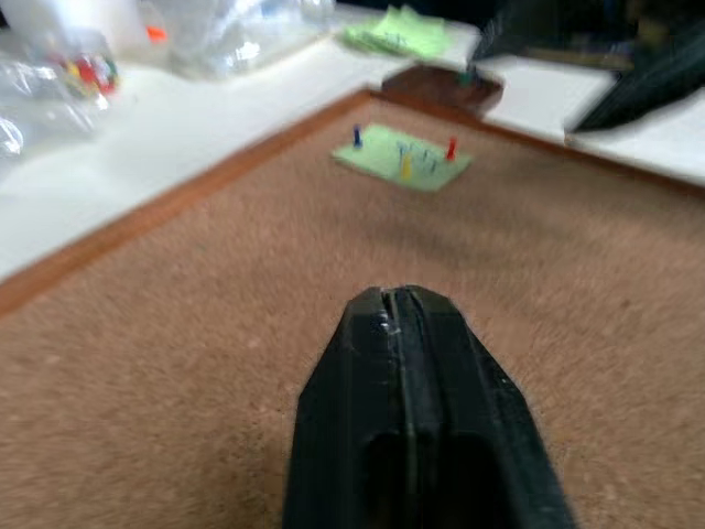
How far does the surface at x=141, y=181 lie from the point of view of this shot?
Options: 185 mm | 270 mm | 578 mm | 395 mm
270 mm

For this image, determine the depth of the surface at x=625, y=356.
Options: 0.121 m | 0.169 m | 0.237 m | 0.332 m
0.169 m

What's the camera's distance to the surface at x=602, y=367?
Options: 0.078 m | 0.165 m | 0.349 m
0.165 m

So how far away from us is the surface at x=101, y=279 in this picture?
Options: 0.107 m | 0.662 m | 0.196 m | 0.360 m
0.196 m

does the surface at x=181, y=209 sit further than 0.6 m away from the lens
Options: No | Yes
No

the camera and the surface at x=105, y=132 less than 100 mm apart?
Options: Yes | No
No

